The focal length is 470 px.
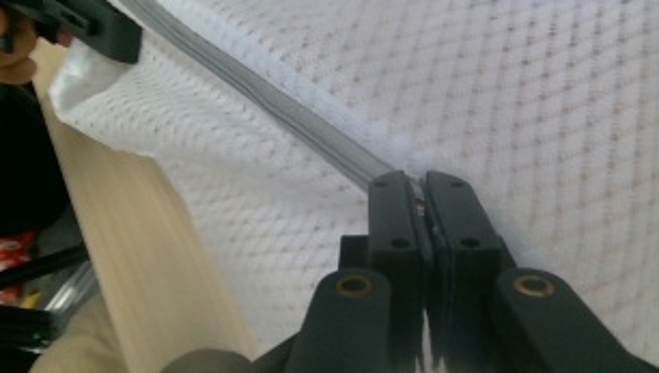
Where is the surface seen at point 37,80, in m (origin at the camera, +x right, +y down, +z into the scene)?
(-0.255, -0.093, 0.435)

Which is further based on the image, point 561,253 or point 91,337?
point 91,337

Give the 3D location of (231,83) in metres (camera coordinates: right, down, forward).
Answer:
(-0.034, -0.037, 0.169)

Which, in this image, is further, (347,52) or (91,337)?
(91,337)

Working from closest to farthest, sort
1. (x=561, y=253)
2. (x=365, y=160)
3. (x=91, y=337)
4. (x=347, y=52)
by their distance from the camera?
(x=561, y=253) < (x=365, y=160) < (x=347, y=52) < (x=91, y=337)

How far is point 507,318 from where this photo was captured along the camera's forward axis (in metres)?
0.062

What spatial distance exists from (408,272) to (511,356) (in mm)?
20

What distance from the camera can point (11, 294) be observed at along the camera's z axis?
163.1 cm

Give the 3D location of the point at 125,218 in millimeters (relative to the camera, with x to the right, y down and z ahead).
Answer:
(-118, 19, 285)

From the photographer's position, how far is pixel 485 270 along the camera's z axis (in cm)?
7.4

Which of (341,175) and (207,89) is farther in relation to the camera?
(207,89)

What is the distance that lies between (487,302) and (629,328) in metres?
0.048

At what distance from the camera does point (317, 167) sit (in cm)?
14.1

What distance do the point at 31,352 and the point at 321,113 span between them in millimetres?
526

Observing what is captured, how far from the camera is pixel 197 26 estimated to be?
17.4 cm

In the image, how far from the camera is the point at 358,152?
13.2cm

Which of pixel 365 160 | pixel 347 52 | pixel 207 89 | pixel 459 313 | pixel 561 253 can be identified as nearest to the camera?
pixel 459 313

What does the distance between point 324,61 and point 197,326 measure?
0.139 m

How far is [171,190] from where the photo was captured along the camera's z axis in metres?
0.270

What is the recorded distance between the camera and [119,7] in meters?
0.197

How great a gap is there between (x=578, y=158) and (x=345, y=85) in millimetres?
71

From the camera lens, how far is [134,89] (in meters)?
0.198

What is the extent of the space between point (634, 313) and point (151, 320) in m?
0.216
